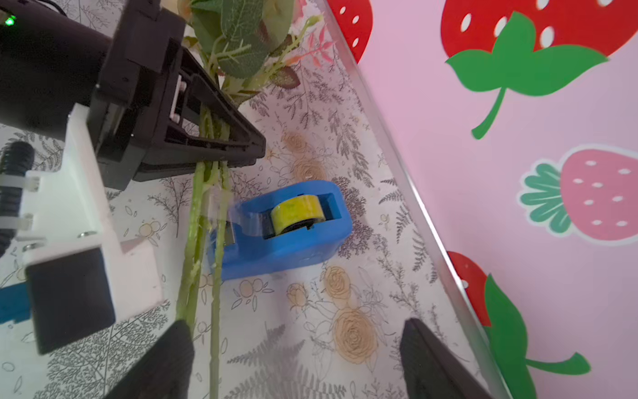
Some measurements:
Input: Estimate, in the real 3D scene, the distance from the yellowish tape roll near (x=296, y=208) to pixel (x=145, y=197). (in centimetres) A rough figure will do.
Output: About 13 cm
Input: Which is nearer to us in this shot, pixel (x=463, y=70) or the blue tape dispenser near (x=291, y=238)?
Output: The blue tape dispenser near (x=291, y=238)
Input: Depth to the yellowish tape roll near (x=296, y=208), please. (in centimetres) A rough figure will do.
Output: About 24 cm
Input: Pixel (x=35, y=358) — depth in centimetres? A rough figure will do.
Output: About 20 cm
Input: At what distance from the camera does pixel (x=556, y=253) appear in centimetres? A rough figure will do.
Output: About 28 cm
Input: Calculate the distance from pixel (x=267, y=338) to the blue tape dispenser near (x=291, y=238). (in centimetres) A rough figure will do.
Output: About 8 cm
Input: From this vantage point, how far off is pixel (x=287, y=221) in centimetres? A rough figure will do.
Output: About 24 cm
